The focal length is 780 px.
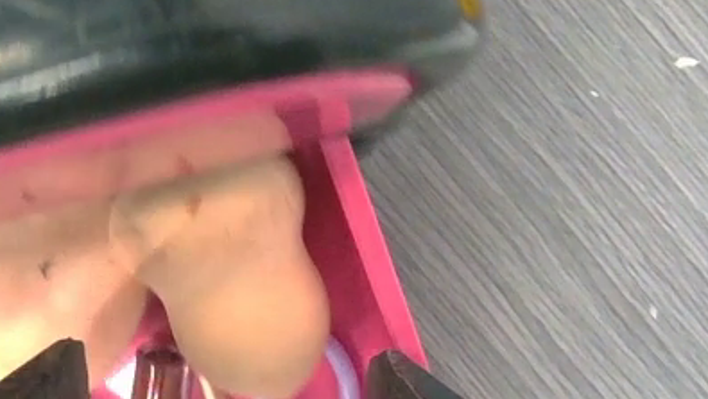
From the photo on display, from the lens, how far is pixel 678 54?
254 millimetres

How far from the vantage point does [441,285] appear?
0.246 m

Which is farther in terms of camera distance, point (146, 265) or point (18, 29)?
point (146, 265)

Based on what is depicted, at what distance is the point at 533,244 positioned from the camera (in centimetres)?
24.9

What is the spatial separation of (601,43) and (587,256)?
0.065m

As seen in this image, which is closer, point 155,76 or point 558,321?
point 155,76

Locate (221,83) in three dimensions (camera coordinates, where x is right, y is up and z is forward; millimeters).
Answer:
(-11, 10, 65)

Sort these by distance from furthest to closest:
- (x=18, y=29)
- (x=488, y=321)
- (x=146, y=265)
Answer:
(x=488, y=321) > (x=146, y=265) > (x=18, y=29)

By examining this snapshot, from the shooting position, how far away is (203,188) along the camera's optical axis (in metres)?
0.133

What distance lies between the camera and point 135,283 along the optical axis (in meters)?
0.153

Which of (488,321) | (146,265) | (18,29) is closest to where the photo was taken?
(18,29)

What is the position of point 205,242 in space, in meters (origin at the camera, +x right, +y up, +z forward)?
(-0.027, -0.008, 0.135)

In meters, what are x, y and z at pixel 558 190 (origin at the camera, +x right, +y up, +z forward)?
(0.061, 0.002, 0.250)

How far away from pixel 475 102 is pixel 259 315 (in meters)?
0.131

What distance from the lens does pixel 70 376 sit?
0.127 meters

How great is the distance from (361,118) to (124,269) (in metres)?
0.066

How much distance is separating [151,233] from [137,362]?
4.7cm

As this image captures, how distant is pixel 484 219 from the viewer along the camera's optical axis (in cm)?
24.8

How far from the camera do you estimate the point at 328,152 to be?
0.455 ft

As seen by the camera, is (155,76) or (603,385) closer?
(155,76)

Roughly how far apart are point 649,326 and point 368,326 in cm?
12.4

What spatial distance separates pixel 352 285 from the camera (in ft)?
0.529

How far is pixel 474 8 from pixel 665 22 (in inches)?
7.56
